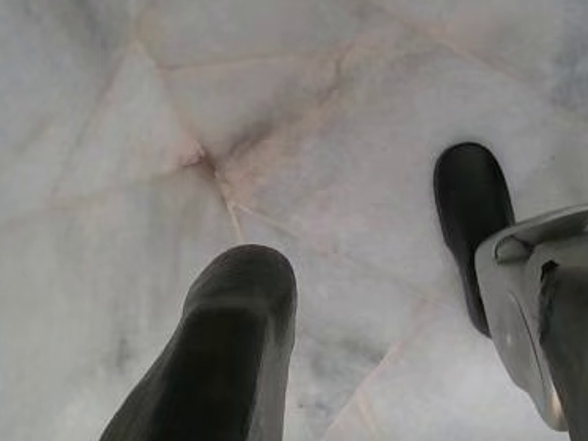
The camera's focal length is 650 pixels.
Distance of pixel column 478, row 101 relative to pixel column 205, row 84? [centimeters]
~27.2 centimeters
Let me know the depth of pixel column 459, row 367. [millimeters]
~642 millimeters
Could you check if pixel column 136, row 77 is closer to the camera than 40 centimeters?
no
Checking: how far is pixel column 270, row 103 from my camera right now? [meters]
~0.637 meters
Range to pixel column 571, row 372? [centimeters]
~8.7 centimeters
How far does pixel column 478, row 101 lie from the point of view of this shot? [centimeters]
~61.2 centimeters
